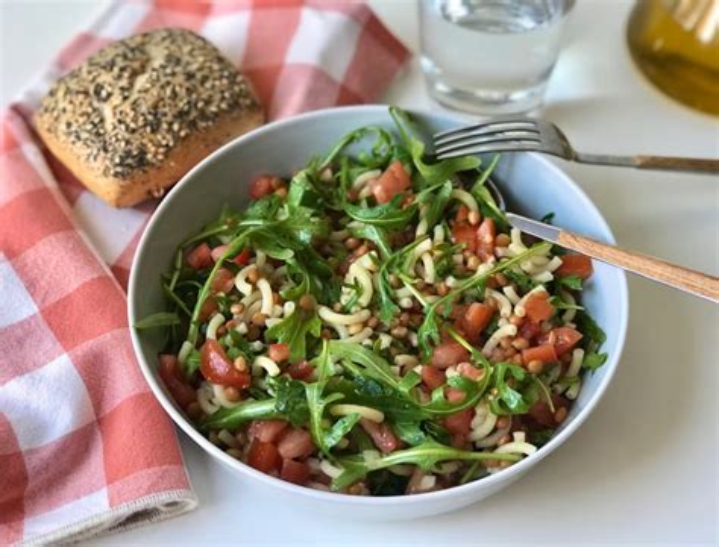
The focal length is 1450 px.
I want to know how far the lentil and pasta salad located at 376,326 is from the camera. Use mm.
643 mm

I need the width of the seeded bread roll located at 144,114. Use mm.
103 mm

need width of the bowl rim
Use mm.
193 mm

Let me know the depth of the diced tomato located at 176,381. Use mm.
632 mm

To pick up the white bowl, how wide is it across, in mm?
230 mm

